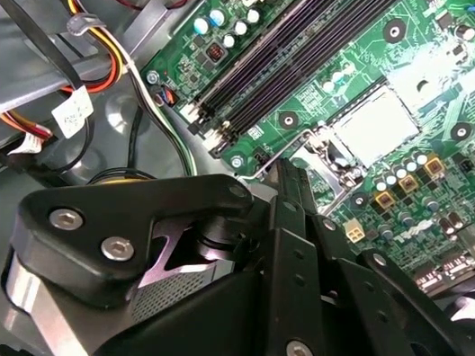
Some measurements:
* **the white label at <71, 115>_width:** 1.1 centimetres
* **camera-to-white label at <71, 115> distance:** 14.9 centimetres
